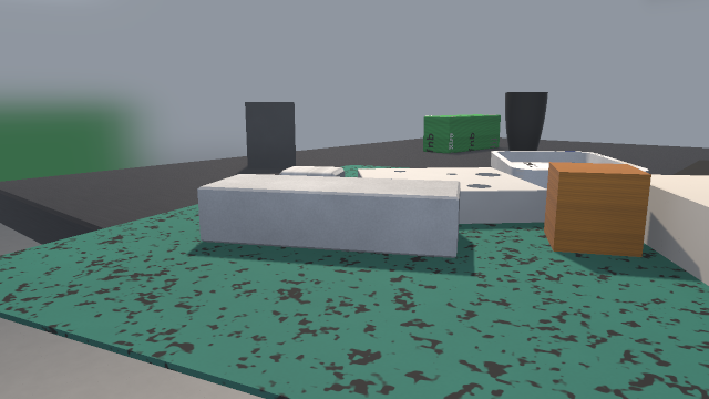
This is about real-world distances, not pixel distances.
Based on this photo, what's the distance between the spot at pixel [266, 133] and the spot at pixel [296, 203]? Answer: approx. 11.0 inches
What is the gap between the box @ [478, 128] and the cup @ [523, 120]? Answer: approx. 1.7 inches
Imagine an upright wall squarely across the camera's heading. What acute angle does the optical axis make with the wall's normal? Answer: approx. 11°
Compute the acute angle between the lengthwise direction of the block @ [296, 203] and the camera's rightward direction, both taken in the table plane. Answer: approx. 13°
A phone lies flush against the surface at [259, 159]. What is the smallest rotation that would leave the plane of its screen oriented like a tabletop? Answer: approx. 90°
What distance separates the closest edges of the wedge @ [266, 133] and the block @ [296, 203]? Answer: approx. 8.8 inches
